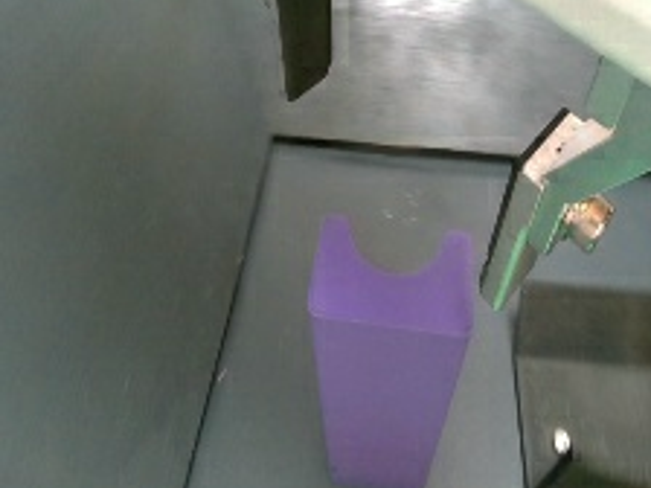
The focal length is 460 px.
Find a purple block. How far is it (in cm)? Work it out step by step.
Location: (387, 347)
Opposite edges: (316, 347), (460, 367)
Span in the image = sqrt((460 - 316)^2 + (367 - 347)^2) = 145 px
Real span ≈ 5.5 cm
Distance = focal length * real span / span in the image = 460 * 5.5 / 145 = 17.4 cm
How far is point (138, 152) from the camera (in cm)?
30.1
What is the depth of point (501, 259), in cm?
13.0
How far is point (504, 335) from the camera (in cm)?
33.0
